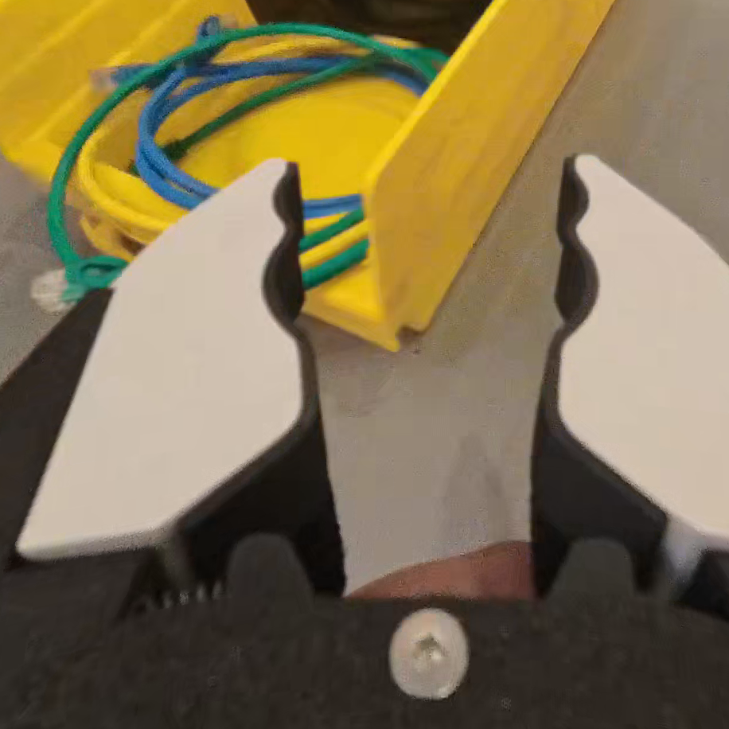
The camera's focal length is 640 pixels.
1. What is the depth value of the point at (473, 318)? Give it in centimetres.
25 centimetres.
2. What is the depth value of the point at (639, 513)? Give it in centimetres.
7 centimetres.
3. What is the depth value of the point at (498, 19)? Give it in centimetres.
17 centimetres.
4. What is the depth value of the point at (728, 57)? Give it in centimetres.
26 centimetres.
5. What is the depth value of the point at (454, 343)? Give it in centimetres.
24 centimetres.
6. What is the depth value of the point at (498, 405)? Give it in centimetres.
23 centimetres.
